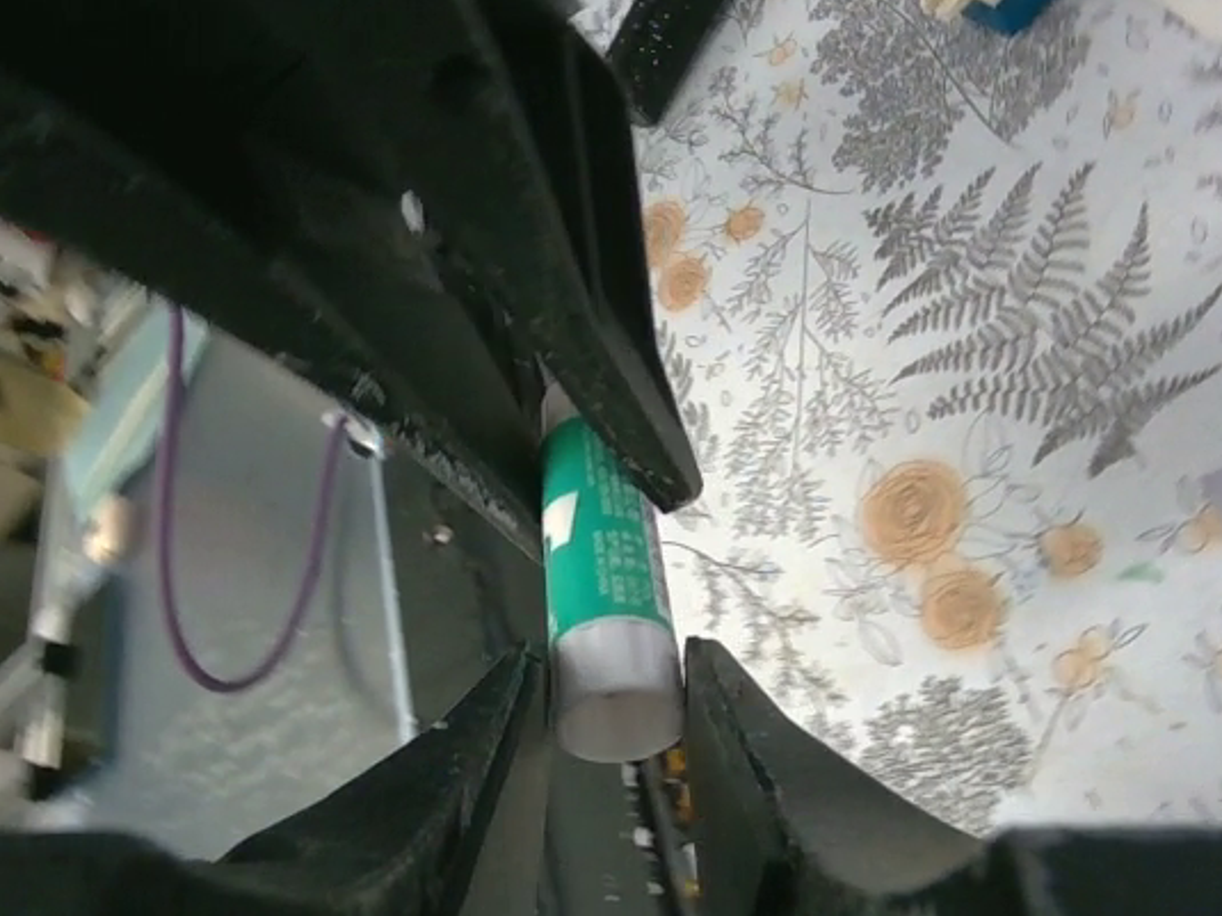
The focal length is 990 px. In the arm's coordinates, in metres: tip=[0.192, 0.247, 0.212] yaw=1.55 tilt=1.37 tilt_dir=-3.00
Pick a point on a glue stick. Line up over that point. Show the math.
Glue stick: at (608, 615)
Spot straight below the gripper: (616, 655)
Gap right in the image ~ 0.004 m
Gap up in the image ~ 0.004 m
Image right, in the arm's axes = (cos(yaw), sin(yaw)) = (cos(1.55), sin(1.55)) = (0.021, 1.000)
Image up, in the arm's axes = (-sin(yaw), cos(yaw)) = (-1.000, 0.021)
Move = gap right * image right + gap up * image up = 0.004 * (0.021, 1.000) + 0.004 * (-1.000, 0.021) = (-0.004, 0.004) m
Goal = tip + move = (0.192, 0.247) + (-0.004, 0.004) = (0.188, 0.251) m
Length of the move = sqrt((-0.004)**2 + 0.004**2) = 0.006 m
Lined up already (within 0.02 m)? 0.006 < 0.02, so yes
